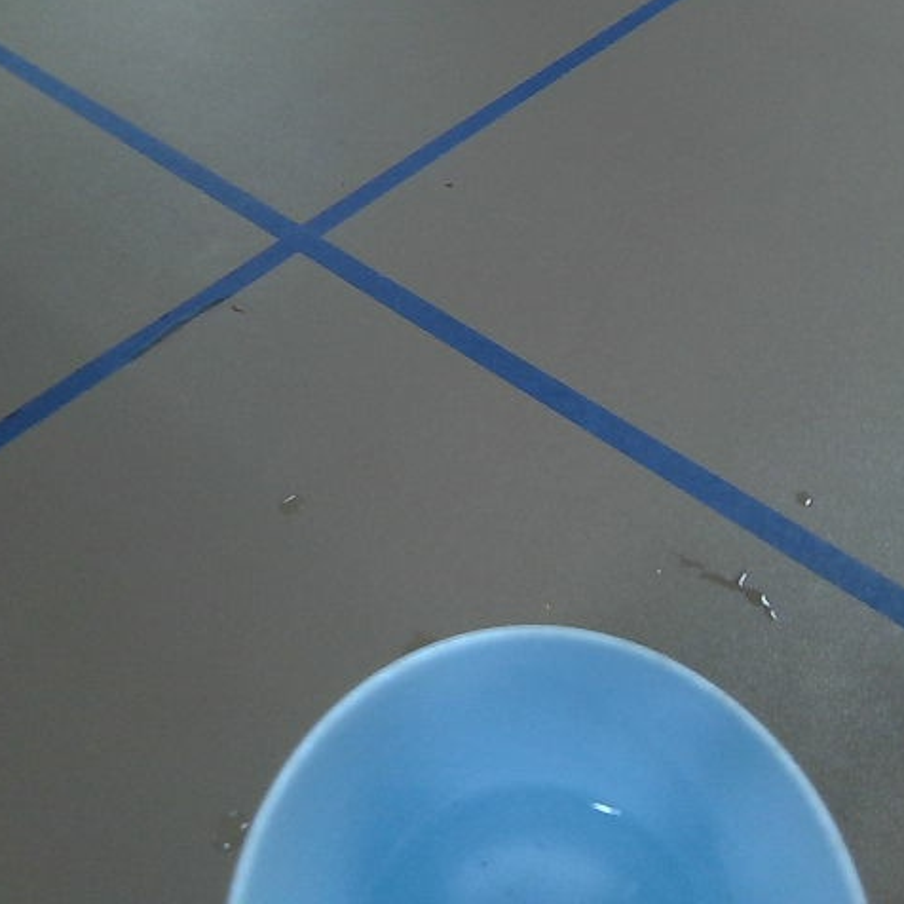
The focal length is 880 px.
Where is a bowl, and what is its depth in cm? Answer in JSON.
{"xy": [517, 762], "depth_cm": 15.2}
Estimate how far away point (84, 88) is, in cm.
38.5
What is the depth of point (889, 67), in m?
0.36
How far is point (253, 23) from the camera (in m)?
0.41
